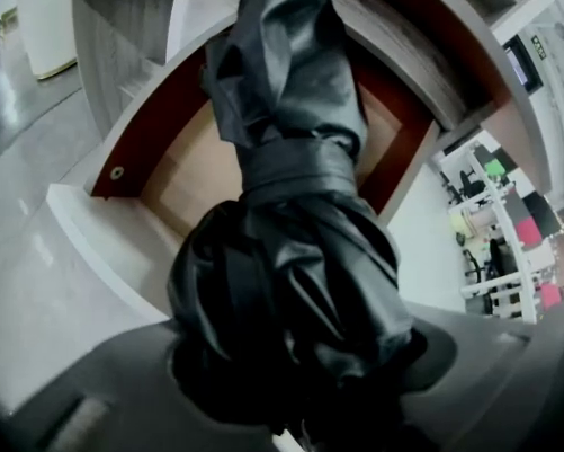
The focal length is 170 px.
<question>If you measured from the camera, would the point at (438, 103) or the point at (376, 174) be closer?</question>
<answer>the point at (438, 103)</answer>
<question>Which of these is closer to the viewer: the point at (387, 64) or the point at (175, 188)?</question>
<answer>the point at (387, 64)</answer>
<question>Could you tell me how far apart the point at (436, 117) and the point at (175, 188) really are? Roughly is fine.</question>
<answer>24 cm</answer>
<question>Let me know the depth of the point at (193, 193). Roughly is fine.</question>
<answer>14 cm</answer>
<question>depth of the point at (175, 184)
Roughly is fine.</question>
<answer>14 cm</answer>
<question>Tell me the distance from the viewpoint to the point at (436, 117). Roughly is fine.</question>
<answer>9 cm</answer>
